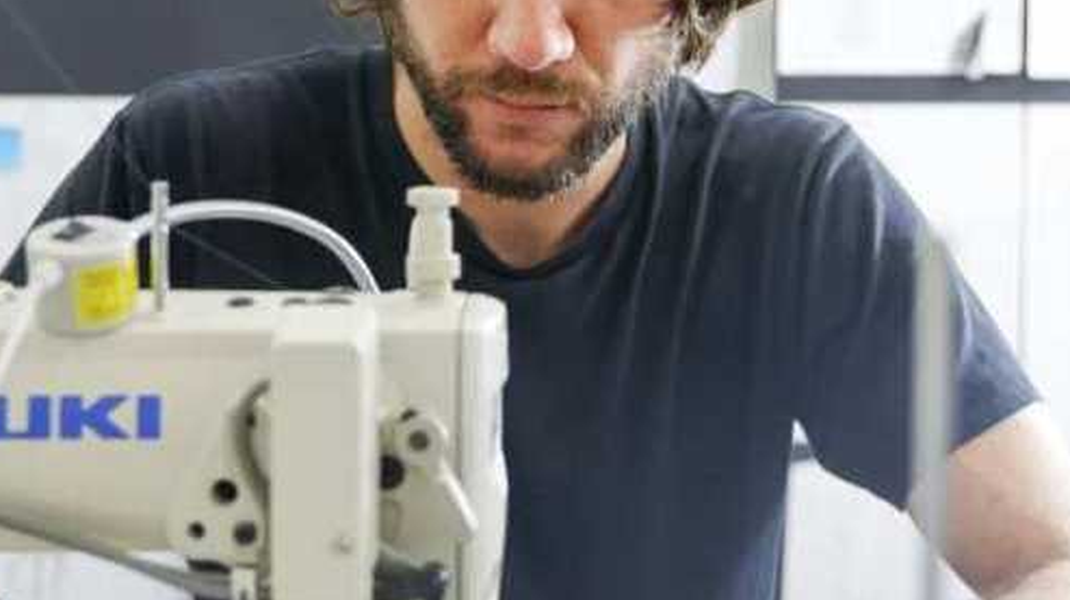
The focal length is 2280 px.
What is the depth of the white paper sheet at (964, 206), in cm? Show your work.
Edge pixels: (832, 106), (1011, 342)
Physical size ≈ 36.7 cm
Apparent size = sqrt((1011 - 832)^2 + (342 - 106)^2) = 296 px
Distance = focal length * physical size / apparent size = 2280 * 36.7 / 296 = 282.7 cm
